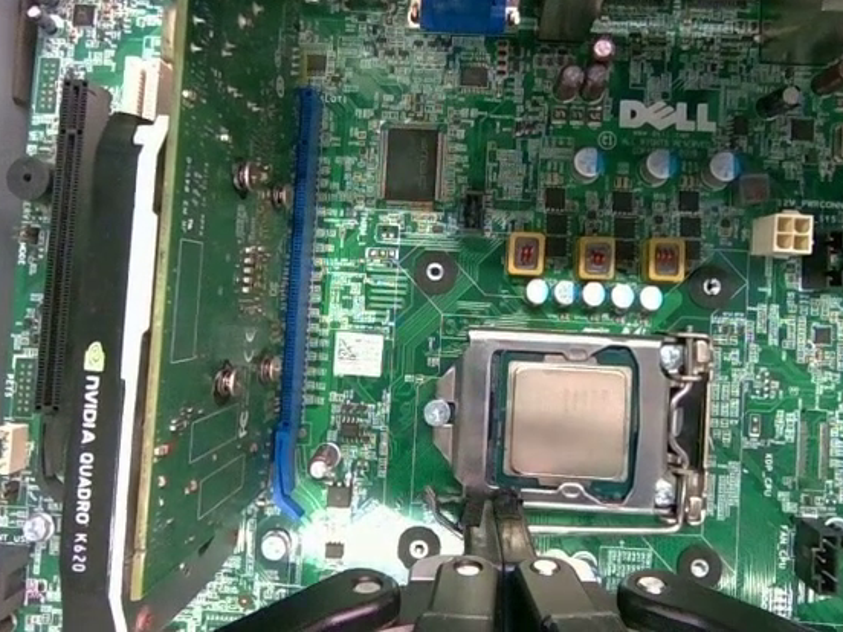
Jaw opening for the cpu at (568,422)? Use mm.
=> approx. 32 millimetres
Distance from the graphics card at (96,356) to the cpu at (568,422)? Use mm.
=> approx. 110 millimetres
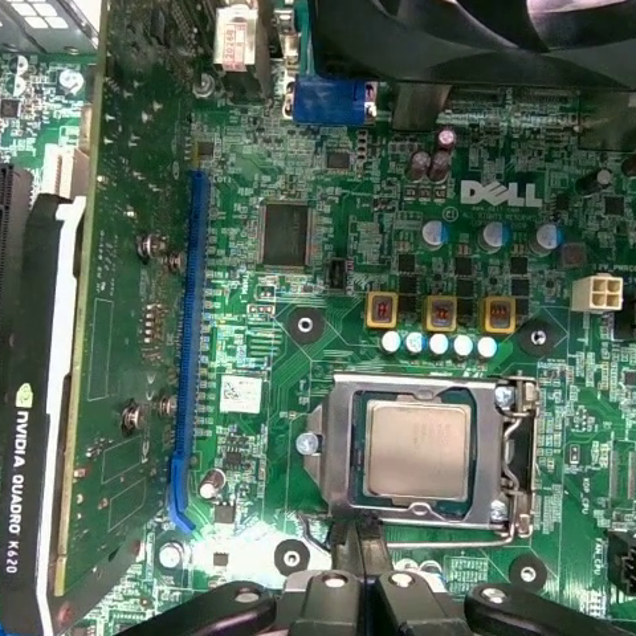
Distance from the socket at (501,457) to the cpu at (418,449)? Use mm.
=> approx. 27 millimetres
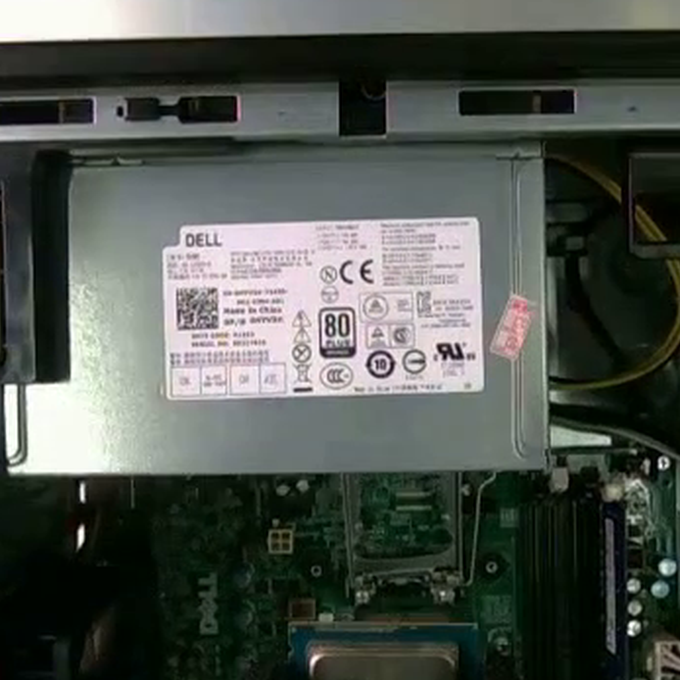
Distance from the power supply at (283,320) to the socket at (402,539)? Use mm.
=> approx. 169 millimetres
